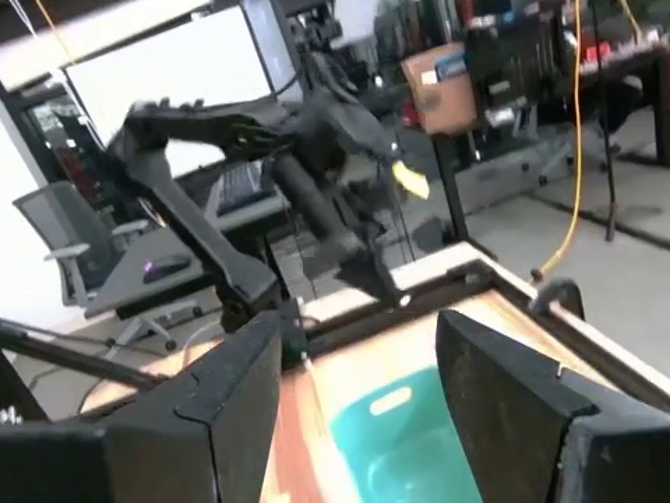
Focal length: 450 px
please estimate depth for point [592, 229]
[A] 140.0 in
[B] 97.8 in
[B] 97.8 in

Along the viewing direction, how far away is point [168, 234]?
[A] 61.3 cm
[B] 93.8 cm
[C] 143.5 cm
[C] 143.5 cm

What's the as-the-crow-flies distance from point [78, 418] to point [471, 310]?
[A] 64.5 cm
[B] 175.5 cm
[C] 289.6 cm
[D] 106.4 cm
[A] 64.5 cm

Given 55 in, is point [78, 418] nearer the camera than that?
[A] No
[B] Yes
[B] Yes

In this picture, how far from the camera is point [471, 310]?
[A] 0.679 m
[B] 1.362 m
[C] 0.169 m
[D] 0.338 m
[A] 0.679 m

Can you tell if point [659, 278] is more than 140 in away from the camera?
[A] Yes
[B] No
[B] No

